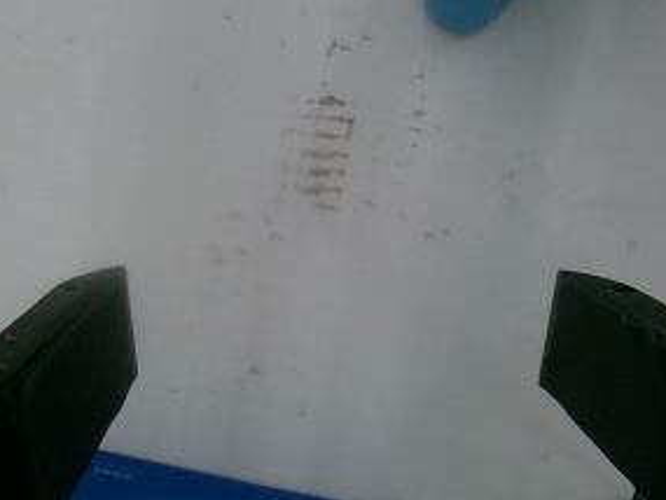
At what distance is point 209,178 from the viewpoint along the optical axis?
321 millimetres

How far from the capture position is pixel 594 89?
321 mm

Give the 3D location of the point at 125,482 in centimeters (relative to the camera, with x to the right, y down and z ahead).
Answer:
(-13.3, 14.9, 31.0)

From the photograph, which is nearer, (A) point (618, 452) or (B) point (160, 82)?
(A) point (618, 452)

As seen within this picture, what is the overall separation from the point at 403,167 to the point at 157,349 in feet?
0.655

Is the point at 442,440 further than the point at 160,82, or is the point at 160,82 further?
the point at 442,440

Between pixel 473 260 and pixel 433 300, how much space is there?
0.115 feet

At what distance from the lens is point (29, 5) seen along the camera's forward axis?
313 mm

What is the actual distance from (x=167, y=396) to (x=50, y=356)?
293 mm

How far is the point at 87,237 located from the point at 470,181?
0.821ft

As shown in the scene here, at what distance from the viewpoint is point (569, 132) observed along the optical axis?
0.323 m

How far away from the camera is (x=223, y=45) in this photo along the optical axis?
31.5 centimetres

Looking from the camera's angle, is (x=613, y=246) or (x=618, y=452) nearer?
(x=618, y=452)

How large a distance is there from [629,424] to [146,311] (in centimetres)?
30.3

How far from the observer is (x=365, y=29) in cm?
31.5

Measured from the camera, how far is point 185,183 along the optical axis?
1.055ft

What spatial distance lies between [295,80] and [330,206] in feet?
0.267

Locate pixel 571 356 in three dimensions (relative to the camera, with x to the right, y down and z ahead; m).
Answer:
(0.040, 0.018, 0.088)

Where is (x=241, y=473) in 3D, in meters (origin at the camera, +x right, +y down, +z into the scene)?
(-0.063, 0.153, 0.339)

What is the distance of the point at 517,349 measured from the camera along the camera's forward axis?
33.4cm

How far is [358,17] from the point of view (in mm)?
314
